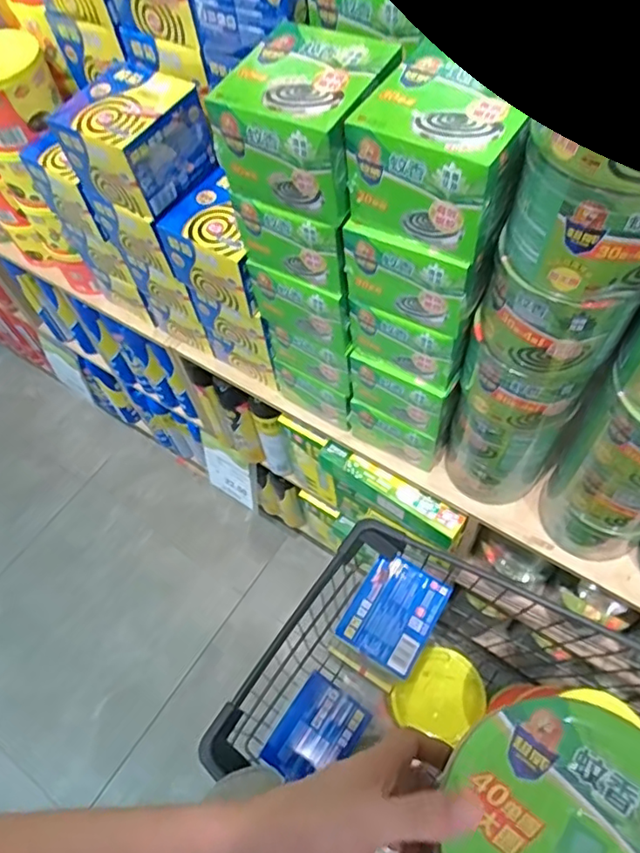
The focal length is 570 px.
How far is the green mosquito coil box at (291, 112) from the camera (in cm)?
55.4
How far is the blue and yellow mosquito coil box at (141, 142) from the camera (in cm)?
73.9
